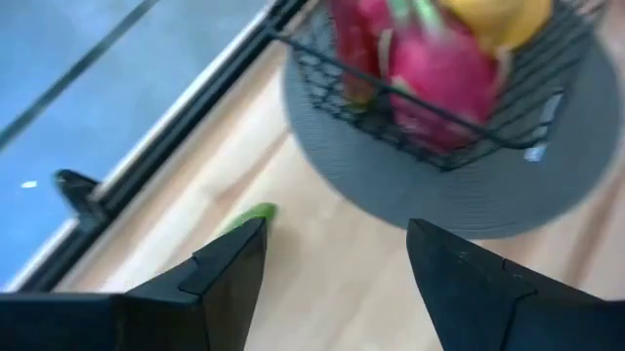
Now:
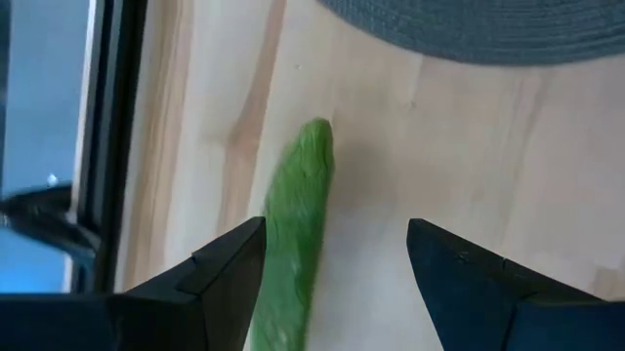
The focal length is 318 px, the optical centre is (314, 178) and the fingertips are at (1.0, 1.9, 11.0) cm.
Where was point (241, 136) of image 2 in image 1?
[224, 198]
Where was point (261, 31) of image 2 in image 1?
[264, 149]
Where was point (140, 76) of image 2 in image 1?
[186, 143]
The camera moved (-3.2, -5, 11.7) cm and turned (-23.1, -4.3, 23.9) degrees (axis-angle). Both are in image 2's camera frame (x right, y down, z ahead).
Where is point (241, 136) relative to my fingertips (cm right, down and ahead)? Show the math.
Same point in image 1: (224, 198)
Lens distortion: small
With the camera's turn undone = (224, 198) rotated by (23.1, 4.3, -23.9) degrees = (235, 102)
Disparity in y = 102 - 136 = -34 px
Pixels from centre = 102 - 178 = -76 px
Depth = (focal length * move down - pixels from centre * move ahead) / disparity = (318 * (-5) - (-76) * 11.7) / (-34) = (-1590 - (-889.2)) / (-34) = -700.8 / (-34) = 20.6 cm
Right of the camera = (x - centre x) * depth / focal length = (241 - 314) * 20.6 / 318 = -4.7 cm
Down from the camera = (y - centre y) * depth / focal length = (136 - 178) * 20.6 / 318 = -2.7 cm
Offset = (right, down, depth) - fingertips = (-4.7, -2.7, 20.6) - (1.0, 1.9, 11.0) = (-5.7, -4.6, 9.6) cm
Between the fingers? no
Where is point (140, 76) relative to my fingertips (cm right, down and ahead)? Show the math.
Same point in image 1: (186, 143)
Lens distortion: small
With the camera's turn undone = (186, 143) rotated by (23.1, 4.3, -23.9) degrees = (171, 65)
Disparity in x = 171 - 140 = 31 px
Pixels from centre = 171 - 314 = -143 px
Depth = (focal length * move right - pixels from centre * move ahead) / disparity = (318 * (-3.2) - (-143) * 11.7) / 31 = (-1017.6 - (-1673.1)) / 31 = 655.5 / 31 = 21.1 cm
Right of the camera ≈ -11.8 cm
Down from the camera ≈ -6.8 cm
Offset = (right, down, depth) - fingertips = (-11.8, -6.8, 21.1) - (1.0, 1.9, 11.0) = (-12.8, -8.7, 10.1) cm
Between the fingers? no
